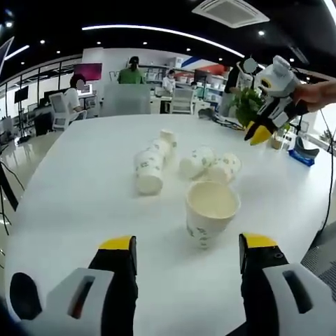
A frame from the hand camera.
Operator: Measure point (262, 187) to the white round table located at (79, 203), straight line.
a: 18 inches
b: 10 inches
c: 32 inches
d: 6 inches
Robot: a
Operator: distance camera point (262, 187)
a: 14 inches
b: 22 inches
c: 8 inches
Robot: a
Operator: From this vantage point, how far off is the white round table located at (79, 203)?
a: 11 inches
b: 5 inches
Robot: a
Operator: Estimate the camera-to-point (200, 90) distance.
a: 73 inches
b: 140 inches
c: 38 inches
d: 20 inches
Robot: b
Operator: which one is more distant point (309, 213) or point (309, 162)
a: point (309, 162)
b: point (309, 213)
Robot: a
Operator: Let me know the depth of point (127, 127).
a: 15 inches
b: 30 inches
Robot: b
